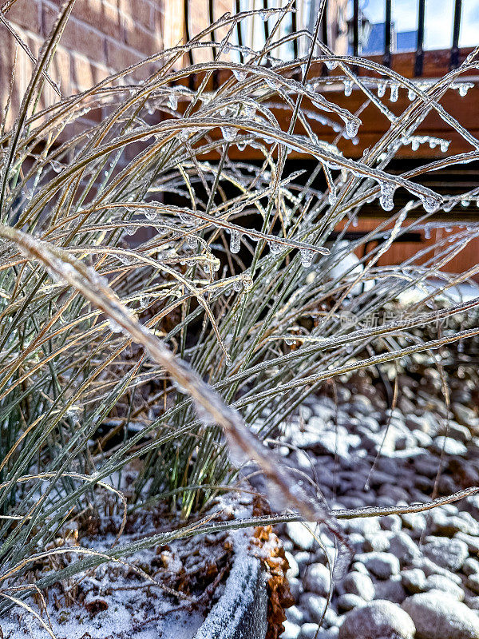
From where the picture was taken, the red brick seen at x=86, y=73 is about 3.009 meters away.
